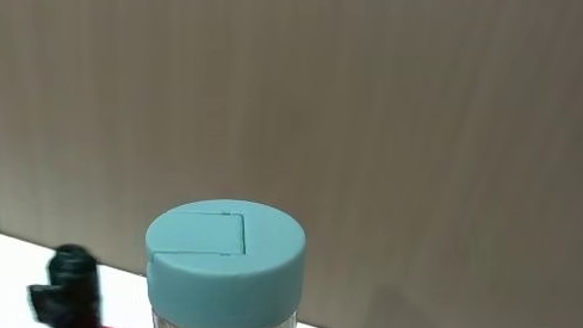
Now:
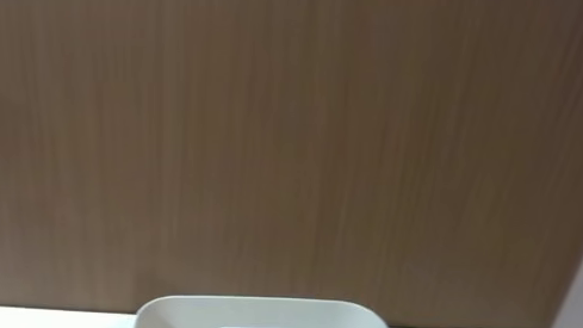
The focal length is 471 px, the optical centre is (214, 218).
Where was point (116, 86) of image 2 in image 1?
[417, 109]
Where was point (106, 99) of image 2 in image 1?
[402, 122]
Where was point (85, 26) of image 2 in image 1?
[401, 45]
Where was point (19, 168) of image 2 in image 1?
[290, 177]
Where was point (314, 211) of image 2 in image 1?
out of view
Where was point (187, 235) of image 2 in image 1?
[451, 275]
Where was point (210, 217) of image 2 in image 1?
[484, 262]
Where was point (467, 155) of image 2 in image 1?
out of view
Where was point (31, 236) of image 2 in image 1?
hidden
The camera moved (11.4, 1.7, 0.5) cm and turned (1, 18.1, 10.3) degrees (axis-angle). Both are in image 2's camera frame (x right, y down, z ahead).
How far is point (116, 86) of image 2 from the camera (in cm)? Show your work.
Match in image 1: (417, 109)
Lens distortion: small
Corrected for the turn = (417, 109) rotated by (-1, -18.1, -10.3) degrees = (238, 106)
Shift in x = 238 - 116 = 122 px
Pixels from centre = 238 - 214 = 24 px
Depth = (focal length * move right - pixels from centre * move ahead) / shift = (471 * 11.4 - 24 * 0.5) / 122 = (5369.4 - 12) / 122 = 5357.4 / 122 = 43.9 cm
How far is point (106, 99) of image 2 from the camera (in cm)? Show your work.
Match in image 1: (402, 122)
Lens distortion: small
Corrected for the turn = (402, 122) rotated by (-1, -18.1, -10.3) degrees = (227, 119)
Shift in x = 227 - 106 = 121 px
Pixels from centre = 227 - 214 = 13 px
Depth = (focal length * move right - pixels from centre * move ahead) / shift = (471 * 11.4 - 13 * 0.5) / 121 = (5369.4 - 6.5) / 121 = 5362.9 / 121 = 44.3 cm
